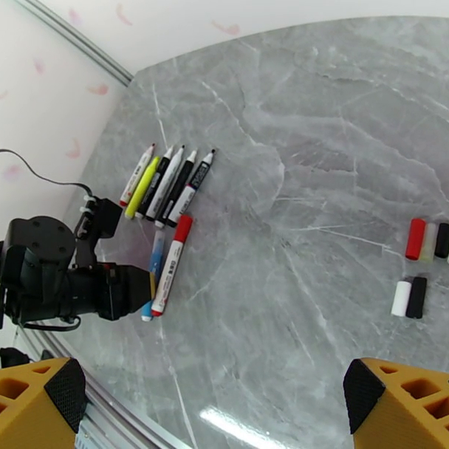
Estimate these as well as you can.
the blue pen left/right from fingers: 3.2 inches left.
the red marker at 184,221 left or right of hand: Left.
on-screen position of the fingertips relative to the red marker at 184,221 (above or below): Below.
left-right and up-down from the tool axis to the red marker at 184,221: 1.6 inches left, then 4.3 inches down.
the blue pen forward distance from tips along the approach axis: 12.1 inches.
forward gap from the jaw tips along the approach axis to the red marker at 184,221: 13.1 inches.
